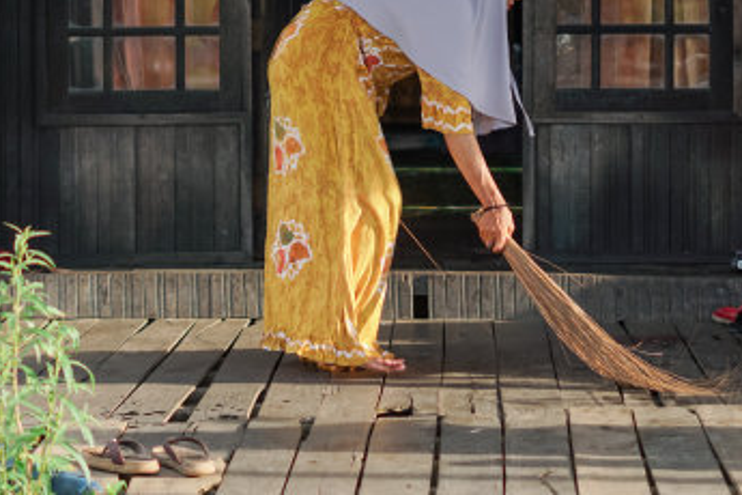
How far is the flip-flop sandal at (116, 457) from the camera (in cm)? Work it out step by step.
Edge pixels: (84, 457), (158, 457)
Physical span ≈ 17.1 cm
Apparent span = 158 - 84 = 74 px
Focal length ≈ 1740 px
Depth = focal length * physical span / apparent span = 1740 * 17.1 / 74 = 402.1 cm
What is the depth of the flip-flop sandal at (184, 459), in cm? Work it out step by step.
Edge pixels: (160, 444), (222, 472)
Physical span ≈ 15.7 cm
Apparent span = sqrt((222 - 160)^2 + (472 - 444)^2) = 68 px
Depth = focal length * physical span / apparent span = 1740 * 15.7 / 68 = 401.7 cm
